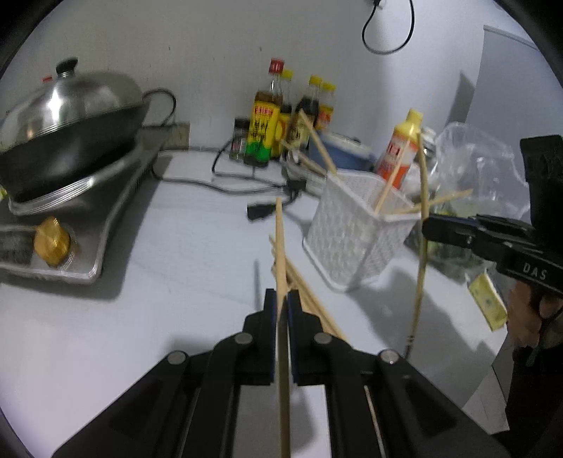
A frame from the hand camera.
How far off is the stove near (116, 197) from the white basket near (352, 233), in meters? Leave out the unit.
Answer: 0.261
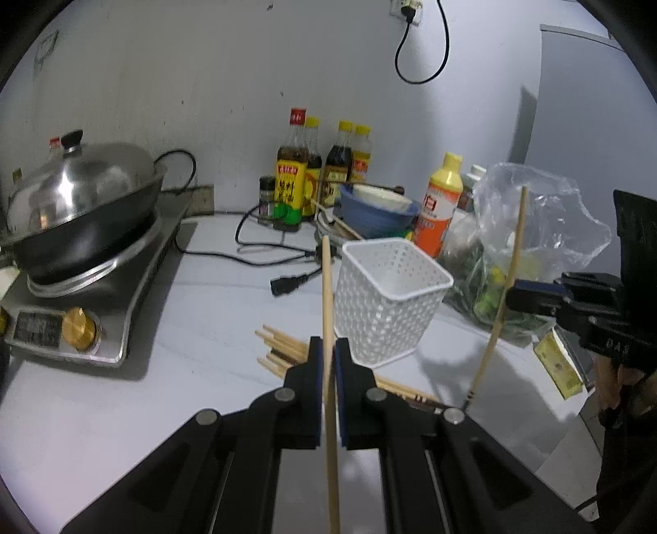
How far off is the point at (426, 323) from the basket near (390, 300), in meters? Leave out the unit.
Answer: 0.088
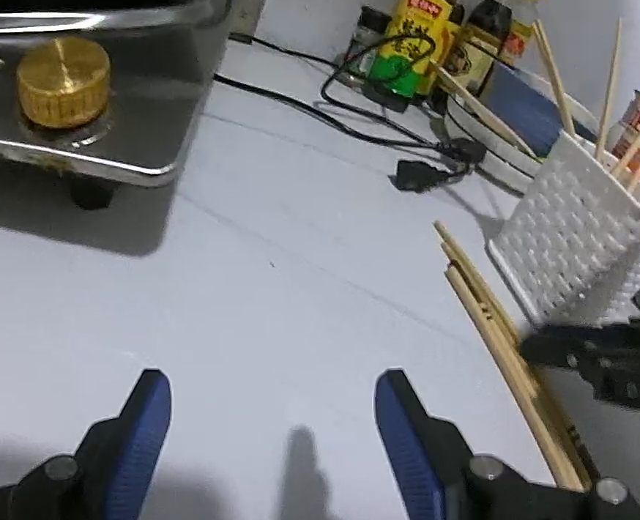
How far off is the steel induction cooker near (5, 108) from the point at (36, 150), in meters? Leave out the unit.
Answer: 0.033
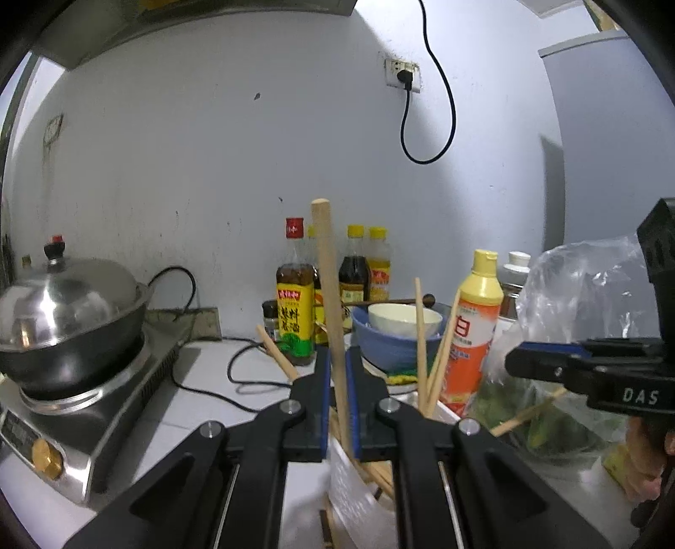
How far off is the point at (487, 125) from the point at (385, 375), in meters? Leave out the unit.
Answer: 0.696
